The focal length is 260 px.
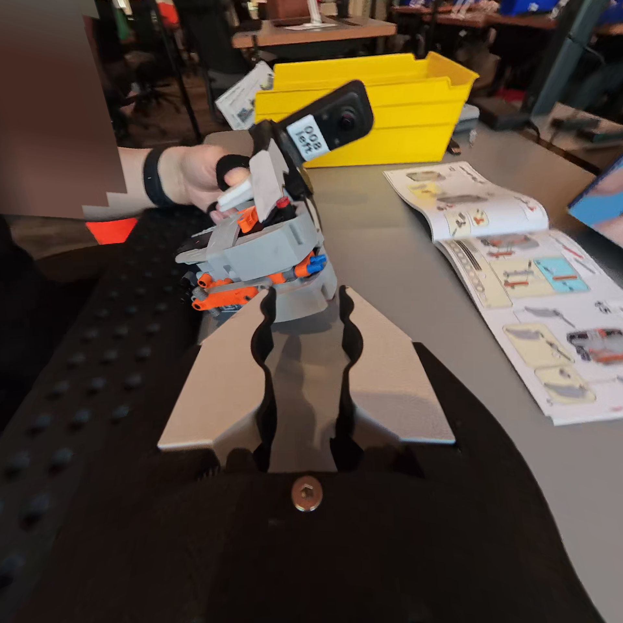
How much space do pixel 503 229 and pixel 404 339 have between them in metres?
0.268

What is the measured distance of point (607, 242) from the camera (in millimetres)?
261

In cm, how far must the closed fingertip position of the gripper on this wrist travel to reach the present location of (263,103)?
33.3

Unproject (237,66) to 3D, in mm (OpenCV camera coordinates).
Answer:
(-437, -1444, 1542)

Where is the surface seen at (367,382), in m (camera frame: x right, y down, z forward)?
(0.017, 0.021, 0.078)

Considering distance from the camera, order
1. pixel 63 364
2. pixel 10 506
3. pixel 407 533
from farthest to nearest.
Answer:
pixel 63 364
pixel 10 506
pixel 407 533

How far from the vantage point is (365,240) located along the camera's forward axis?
0.289 m

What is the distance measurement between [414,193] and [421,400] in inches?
13.41

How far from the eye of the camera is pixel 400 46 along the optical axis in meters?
3.647

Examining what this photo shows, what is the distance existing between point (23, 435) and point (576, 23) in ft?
2.771

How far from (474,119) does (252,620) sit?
0.645m

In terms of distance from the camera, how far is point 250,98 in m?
1.260

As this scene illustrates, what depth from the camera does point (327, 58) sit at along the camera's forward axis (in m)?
1.228

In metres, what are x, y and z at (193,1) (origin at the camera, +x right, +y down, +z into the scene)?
(-0.601, -1.585, 1.335)

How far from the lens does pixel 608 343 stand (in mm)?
189

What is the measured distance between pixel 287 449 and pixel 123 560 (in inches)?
4.93

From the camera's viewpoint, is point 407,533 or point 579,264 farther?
point 579,264

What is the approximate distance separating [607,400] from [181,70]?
6177mm

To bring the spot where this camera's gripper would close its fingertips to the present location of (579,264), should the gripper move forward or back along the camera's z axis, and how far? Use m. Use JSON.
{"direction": "forward", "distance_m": 0.083}

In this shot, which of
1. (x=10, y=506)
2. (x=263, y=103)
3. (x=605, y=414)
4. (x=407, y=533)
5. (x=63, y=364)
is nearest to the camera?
(x=407, y=533)

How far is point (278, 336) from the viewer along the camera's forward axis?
21.3cm

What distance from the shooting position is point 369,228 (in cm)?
30.3

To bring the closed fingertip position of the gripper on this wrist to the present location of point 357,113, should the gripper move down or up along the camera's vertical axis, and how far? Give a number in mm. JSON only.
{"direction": "up", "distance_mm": 167}

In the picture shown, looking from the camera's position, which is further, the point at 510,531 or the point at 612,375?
the point at 612,375

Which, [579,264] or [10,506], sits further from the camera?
[579,264]

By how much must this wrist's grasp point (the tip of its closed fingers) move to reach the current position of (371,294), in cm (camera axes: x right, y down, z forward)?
(5.6, -0.2, 8.4)

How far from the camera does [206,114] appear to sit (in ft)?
10.665
